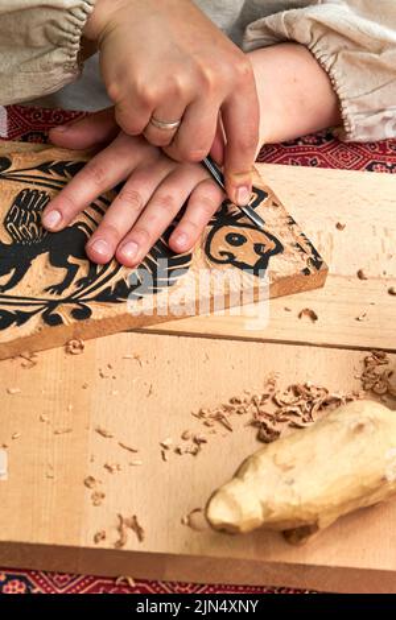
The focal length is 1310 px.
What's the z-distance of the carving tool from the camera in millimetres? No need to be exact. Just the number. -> 1148
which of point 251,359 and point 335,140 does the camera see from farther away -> point 335,140
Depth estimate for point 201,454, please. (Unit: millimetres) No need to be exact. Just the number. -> 974
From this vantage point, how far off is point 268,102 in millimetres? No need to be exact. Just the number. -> 1246
